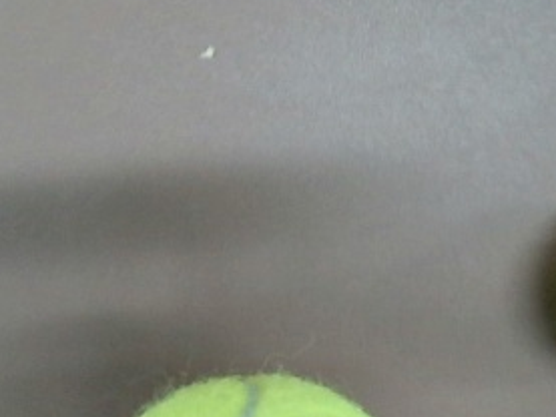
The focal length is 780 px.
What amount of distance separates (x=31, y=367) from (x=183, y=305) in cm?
6.2

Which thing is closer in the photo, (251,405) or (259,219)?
(251,405)

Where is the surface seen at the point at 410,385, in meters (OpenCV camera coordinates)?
(0.050, 0.067, 0.288)

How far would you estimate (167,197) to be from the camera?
0.285 meters

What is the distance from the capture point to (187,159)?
0.284 m

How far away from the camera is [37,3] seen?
11.07 inches

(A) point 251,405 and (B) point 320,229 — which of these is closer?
(A) point 251,405

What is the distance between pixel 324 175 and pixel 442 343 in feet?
0.252

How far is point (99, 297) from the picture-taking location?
28.9 centimetres

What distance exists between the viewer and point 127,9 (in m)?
0.280

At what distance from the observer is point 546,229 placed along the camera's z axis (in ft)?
0.924

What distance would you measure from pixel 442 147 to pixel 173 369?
129mm

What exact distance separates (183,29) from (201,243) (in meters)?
0.077

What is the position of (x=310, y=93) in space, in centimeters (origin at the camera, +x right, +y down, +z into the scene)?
(1.2, -4.1, 28.0)

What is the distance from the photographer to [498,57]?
0.277 metres

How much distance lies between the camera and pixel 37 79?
0.283m

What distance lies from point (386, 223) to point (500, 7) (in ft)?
0.287

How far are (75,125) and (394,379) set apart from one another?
0.150 m

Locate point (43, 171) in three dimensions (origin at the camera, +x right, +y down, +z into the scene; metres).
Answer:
(-0.085, -0.013, 0.286)

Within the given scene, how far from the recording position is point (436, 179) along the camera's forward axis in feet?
0.923
